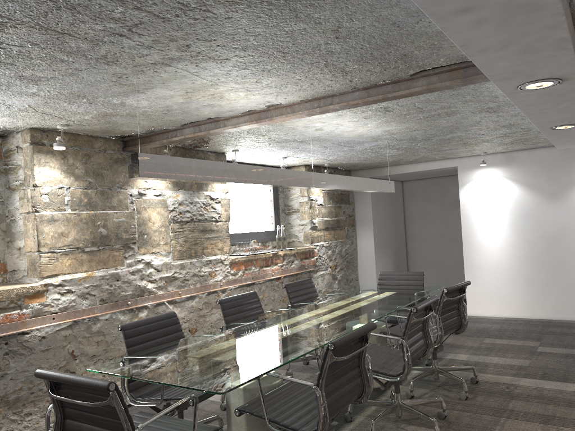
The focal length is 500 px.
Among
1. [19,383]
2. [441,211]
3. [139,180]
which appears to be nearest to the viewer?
[19,383]

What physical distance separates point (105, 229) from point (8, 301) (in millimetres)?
889

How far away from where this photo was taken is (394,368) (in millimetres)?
3132

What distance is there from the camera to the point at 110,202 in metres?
3.93

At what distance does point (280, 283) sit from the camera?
5816 millimetres

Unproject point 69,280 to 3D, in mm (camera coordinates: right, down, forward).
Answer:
(-1573, 472, 3591)

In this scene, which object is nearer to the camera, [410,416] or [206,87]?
[206,87]

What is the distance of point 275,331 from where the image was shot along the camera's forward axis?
3125 millimetres

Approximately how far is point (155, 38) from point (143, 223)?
2430 mm

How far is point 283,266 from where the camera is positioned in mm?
5891

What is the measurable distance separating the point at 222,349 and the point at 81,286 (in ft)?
4.95

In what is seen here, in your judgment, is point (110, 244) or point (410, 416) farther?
point (110, 244)

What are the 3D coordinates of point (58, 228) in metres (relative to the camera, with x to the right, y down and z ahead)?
(-1.63, 0.09, 3.54)

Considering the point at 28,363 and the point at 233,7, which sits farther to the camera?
the point at 28,363

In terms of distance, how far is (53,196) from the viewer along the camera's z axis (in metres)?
3.54

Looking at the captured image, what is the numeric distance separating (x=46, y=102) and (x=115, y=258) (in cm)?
148

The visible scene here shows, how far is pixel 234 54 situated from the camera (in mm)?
2231

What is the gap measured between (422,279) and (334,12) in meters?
3.48

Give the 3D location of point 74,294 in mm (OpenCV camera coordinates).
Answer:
(-1548, 577, 3618)

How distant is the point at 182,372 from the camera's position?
233 centimetres

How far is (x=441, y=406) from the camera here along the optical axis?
336 cm

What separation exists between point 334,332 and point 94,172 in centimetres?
221

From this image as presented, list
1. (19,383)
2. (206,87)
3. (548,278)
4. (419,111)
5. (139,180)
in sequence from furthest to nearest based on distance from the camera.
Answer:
1. (548,278)
2. (139,180)
3. (419,111)
4. (19,383)
5. (206,87)
